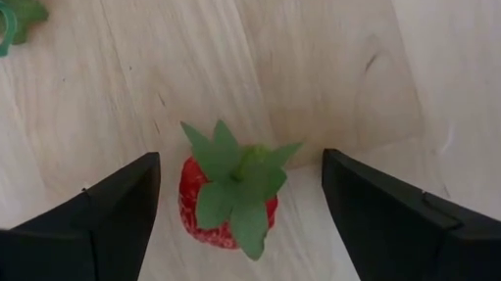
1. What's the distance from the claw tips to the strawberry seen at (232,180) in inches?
0.5 inches
